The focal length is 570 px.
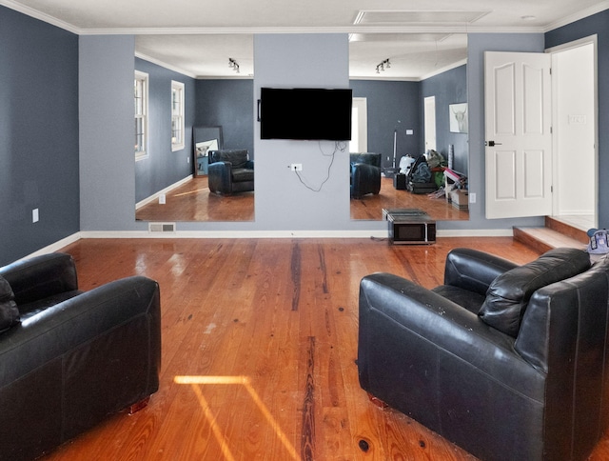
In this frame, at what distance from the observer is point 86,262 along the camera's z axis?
5652 mm

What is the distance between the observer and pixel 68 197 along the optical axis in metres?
6.57

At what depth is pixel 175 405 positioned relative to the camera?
2.57 m

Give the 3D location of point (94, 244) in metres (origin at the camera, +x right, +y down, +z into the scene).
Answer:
(-2.42, 0.16, 6.59)

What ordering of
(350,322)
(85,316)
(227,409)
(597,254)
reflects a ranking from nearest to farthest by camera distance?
(85,316), (227,409), (350,322), (597,254)

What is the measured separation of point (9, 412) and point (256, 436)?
914 mm

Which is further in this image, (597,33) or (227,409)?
(597,33)

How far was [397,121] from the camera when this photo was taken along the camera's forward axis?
7.16 m

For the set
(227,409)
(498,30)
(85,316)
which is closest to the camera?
(85,316)

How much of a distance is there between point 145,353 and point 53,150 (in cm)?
446

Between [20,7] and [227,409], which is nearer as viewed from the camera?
[227,409]

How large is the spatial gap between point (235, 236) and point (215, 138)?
12.4 feet

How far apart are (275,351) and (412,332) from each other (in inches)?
48.0

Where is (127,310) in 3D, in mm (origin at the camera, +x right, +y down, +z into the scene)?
(-709, 321, 2287)

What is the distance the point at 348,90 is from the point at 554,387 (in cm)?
533

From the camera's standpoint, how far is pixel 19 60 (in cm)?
535

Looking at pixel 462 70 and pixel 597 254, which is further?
pixel 462 70

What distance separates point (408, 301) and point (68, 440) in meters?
1.40

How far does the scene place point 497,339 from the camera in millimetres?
1938

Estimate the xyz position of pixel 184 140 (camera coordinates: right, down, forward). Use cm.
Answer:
(-214, -160, 1016)

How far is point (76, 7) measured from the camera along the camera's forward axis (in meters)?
5.51

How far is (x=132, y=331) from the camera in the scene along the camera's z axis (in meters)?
2.32

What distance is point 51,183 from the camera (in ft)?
20.1
